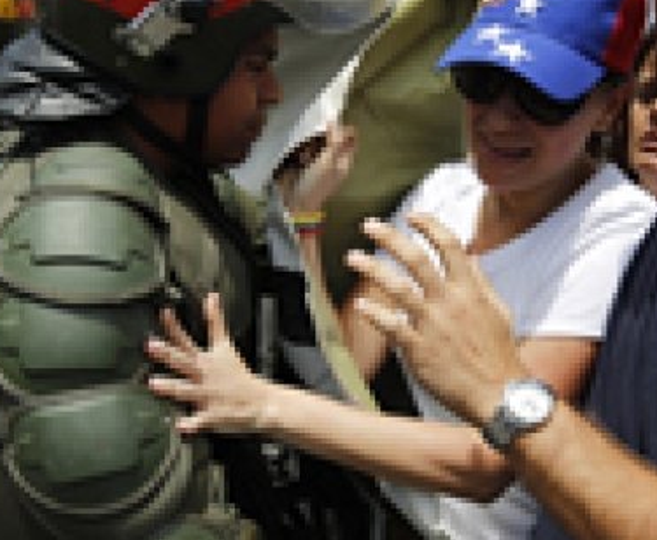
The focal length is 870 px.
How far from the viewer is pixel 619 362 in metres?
1.38

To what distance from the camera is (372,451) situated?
1.56 m

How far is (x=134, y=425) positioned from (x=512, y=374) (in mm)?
599

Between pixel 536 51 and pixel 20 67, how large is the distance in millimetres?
977

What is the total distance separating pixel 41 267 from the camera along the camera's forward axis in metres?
1.41

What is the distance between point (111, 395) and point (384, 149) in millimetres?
966

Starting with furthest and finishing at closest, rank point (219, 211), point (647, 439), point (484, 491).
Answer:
1. point (219, 211)
2. point (484, 491)
3. point (647, 439)

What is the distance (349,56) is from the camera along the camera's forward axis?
6.81ft

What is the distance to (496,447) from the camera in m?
1.22

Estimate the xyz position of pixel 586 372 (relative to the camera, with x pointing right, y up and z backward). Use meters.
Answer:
(0.46, -0.18, -1.54)

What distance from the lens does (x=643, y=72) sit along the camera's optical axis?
2.37 meters

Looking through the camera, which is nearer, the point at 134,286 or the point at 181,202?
the point at 134,286

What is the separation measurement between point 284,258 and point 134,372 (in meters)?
0.56

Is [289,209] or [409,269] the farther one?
[289,209]

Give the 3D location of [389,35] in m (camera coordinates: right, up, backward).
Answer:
(0.14, 0.54, -1.98)

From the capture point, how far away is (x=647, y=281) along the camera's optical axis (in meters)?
1.38

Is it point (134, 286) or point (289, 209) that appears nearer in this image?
point (134, 286)

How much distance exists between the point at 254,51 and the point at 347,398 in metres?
0.71

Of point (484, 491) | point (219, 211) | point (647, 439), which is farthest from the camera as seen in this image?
point (219, 211)

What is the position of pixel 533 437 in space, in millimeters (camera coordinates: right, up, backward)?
(278, -225, -1190)

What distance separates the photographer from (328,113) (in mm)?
2017

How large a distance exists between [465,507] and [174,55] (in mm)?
1037

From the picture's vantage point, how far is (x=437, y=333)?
4.17 feet
